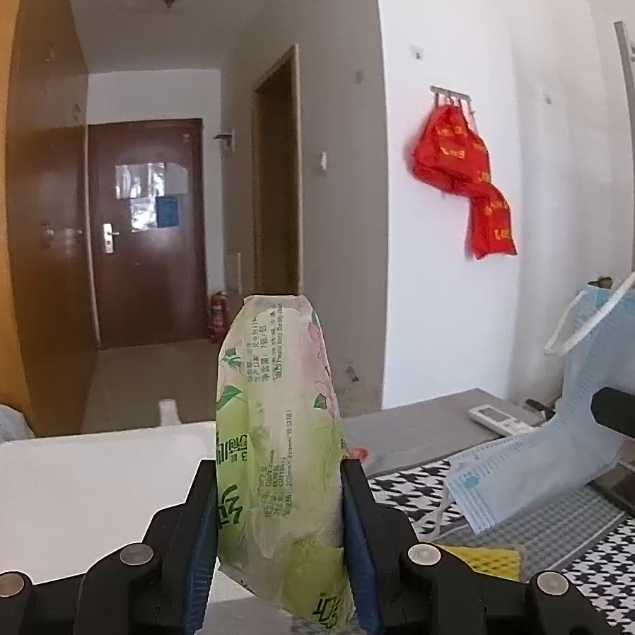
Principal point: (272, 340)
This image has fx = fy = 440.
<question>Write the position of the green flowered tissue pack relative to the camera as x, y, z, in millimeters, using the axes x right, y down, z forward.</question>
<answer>(0, 17, 103)</answer>
